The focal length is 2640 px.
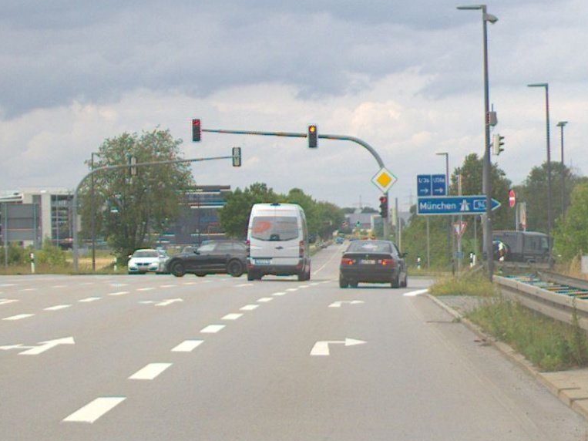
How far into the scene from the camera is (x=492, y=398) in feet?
78.7

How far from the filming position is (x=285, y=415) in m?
21.7

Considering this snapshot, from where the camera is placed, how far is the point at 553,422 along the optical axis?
2106 centimetres

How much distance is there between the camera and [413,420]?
69.6 ft

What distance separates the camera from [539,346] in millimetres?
30991

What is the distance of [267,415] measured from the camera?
2174 centimetres

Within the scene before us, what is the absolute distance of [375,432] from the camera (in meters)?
19.8

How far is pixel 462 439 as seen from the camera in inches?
765

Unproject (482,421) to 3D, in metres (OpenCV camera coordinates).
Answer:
(1.51, 1.59, 21.04)

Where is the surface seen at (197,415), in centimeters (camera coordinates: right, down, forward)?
(-79, 159, 2168)

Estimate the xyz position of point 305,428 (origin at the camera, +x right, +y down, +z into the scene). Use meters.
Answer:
(0.09, 1.59, 20.31)

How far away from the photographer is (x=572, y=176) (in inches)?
1141
